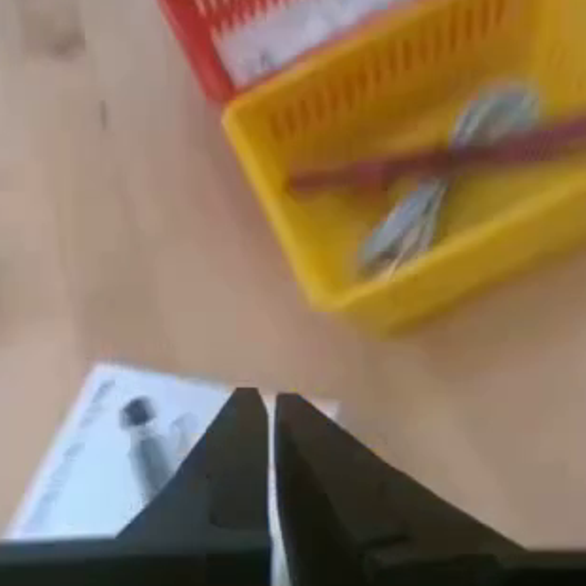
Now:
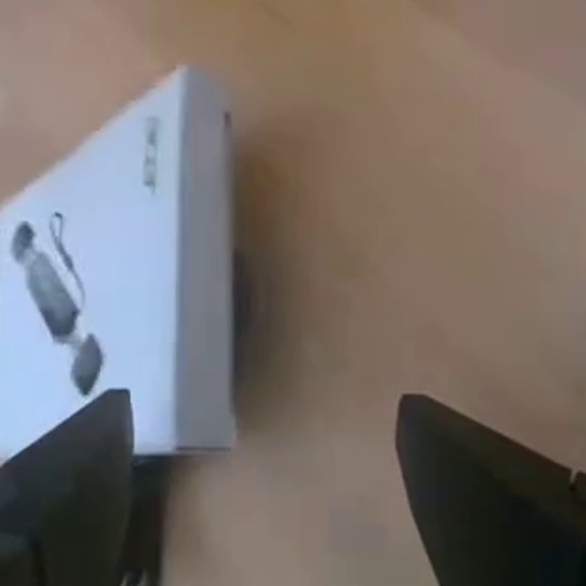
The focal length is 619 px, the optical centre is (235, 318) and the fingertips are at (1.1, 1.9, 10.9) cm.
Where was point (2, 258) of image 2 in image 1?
[105, 412]
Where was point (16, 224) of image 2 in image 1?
[133, 395]
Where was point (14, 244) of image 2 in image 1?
[124, 412]
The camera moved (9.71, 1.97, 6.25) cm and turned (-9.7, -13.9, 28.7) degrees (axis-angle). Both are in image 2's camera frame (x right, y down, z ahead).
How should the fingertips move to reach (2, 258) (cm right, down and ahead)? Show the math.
In image 1: (105, 412)
Lens distortion: small
Corrected for the turn = (105, 412) rotated by (9.7, 13.9, -28.7) degrees = (286, 322)
Disparity in x = 286 - 2 = 284 px
Pixels from centre = 286 - 235 = 51 px
Depth = (focal length · move right - pixels from centre · move ahead) / disparity = (619 · 9.71 - 51 · 6.25) / 284 = (6010.49 - 318.75) / 284 = 5691.74 / 284 = 20.0 cm
Right of the camera = (x - centre x) · depth / focal length = (2 - 235) · 20.0 / 619 = -7.5 cm
Down from the camera = (y - centre y) · depth / focal length = (258 - 318) · 20.0 / 619 = -1.9 cm
From the fingertips = (right, down, depth) - fingertips = (-7.5, -1.9, 20.0) - (1.1, 1.9, 10.9) = (-8.6, -3.8, 9.1) cm
If I closed now, would that point be between the fingertips? no
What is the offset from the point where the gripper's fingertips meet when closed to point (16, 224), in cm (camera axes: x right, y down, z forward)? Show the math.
In image 1: (133, 395)
Lens distortion: small
Corrected for the turn = (133, 395) rotated by (9.7, 13.9, -28.7) degrees = (302, 296)
Disparity in x = 302 - 16 = 286 px
Pixels from centre = 302 - 235 = 67 px
Depth = (focal length · move right - pixels from centre · move ahead) / disparity = (619 · 9.71 - 67 · 6.25) / 286 = (6010.49 - 418.75) / 286 = 5591.74 / 286 = 19.6 cm
Right of the camera = (x - centre x) · depth / focal length = (16 - 235) · 19.6 / 619 = -6.9 cm
Down from the camera = (y - centre y) · depth / focal length = (224 - 318) · 19.6 / 619 = -3.0 cm
From the fingertips = (right, down, depth) - fingertips = (-6.9, -3.0, 19.6) - (1.1, 1.9, 10.9) = (-8.0, -4.9, 8.7) cm
If I closed now, would that point be between the fingertips? no
